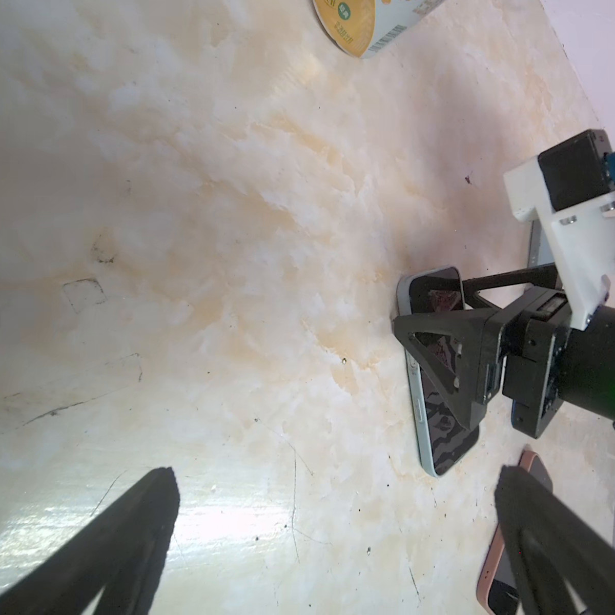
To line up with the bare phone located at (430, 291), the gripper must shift right.
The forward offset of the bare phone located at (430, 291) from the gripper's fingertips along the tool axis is 17.7 centimeters.
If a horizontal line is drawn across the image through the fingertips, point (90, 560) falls below it.
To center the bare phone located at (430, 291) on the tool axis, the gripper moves 7.5 centimeters right and 3.0 centimeters down.
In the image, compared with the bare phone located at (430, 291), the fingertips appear lower.
